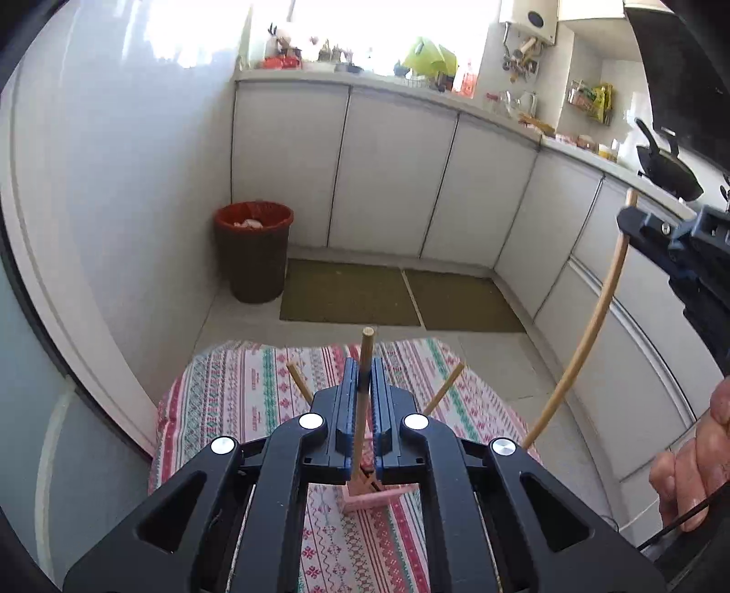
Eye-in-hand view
Depth estimate for point (378, 332), please. (Unit: inches) Tell me briefly. -> I'd say 37.1 inches.
In this picture, how far from the camera is point (297, 112)? (Unit: inches) Tell me briefly. -> 31.1 inches, roughly.
How far into the scene is point (477, 428), counting from the camera? (Unit: inches) Tell me briefly. -> It's about 16.4 inches away.
